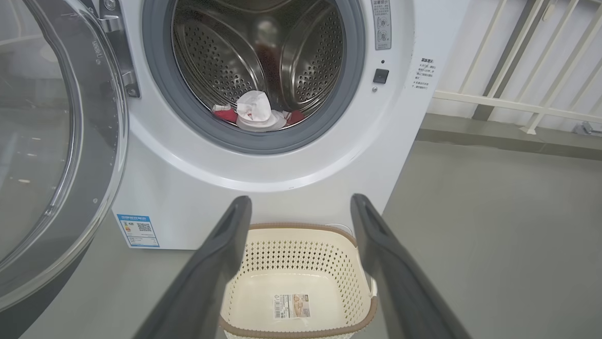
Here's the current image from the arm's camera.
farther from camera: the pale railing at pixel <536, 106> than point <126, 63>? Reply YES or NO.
YES
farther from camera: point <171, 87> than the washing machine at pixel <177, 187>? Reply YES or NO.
NO
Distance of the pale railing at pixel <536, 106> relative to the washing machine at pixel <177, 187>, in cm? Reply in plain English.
A string stretched from the washing machine at pixel <177, 187> to the pale railing at pixel <536, 106> would measure 190.1 centimetres.
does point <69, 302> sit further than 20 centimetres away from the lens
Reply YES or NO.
YES
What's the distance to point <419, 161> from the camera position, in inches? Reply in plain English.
The camera is separated from point <419, 161> by 48.1 inches.
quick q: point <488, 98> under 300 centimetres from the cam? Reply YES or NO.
YES
